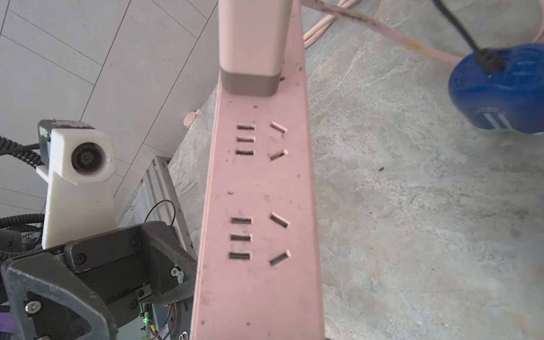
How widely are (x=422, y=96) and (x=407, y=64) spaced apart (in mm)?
39

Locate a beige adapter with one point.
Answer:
(254, 27)

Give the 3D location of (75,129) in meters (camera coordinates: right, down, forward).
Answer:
(-0.140, -0.026, 0.177)

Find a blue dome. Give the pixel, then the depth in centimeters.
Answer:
(515, 87), 17.0 centimeters

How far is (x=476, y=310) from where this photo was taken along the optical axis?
17.9 centimetres

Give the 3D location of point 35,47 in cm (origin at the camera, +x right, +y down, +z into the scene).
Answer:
(-38.3, -18.2, 41.5)

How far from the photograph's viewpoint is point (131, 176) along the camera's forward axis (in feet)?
1.96

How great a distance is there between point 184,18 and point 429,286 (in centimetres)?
53.5

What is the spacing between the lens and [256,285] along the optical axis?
0.269ft

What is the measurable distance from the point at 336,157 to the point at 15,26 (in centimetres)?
51.0

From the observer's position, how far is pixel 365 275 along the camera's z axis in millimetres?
231

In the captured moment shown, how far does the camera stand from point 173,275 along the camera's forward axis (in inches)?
7.85

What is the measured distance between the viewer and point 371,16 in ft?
1.06

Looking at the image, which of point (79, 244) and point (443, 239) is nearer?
point (79, 244)

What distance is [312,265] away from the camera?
0.293ft

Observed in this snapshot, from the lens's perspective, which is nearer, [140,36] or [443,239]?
[443,239]

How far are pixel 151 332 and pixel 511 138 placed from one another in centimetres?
49.6

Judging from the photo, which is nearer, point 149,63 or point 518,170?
point 518,170

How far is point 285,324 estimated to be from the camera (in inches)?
3.02
